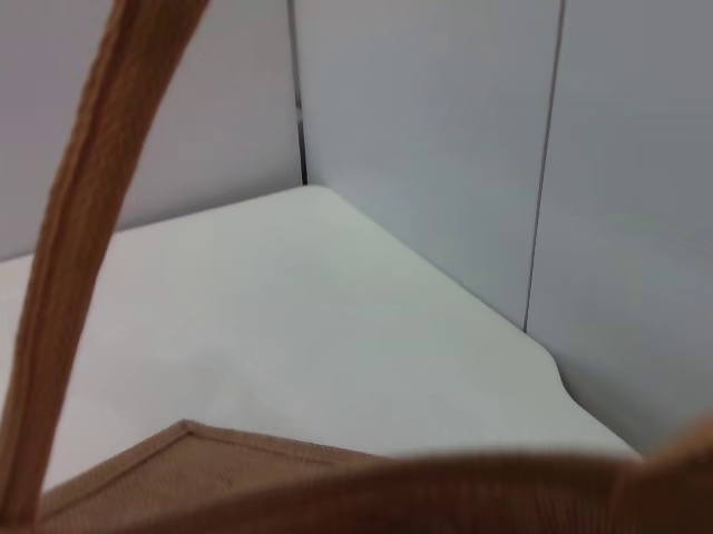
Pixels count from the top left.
The 3D distance between the spot at pixel (250, 362) and the spot at pixel (250, 349) comes to 1.5 centimetres.
The Euclidean distance from the spot at pixel (343, 230) to the spot at pixel (630, 208) measures 34.0 centimetres.
The direct distance between the spot at pixel (125, 231) and the spot at pixel (412, 166) works out to 31.5 centimetres.
Comparing how far the spot at pixel (412, 166) and the spot at pixel (630, 208) are from the camera, the farther is the spot at pixel (412, 166).
The estimated depth of the spot at pixel (146, 186) from the camera is 72.1 centimetres.
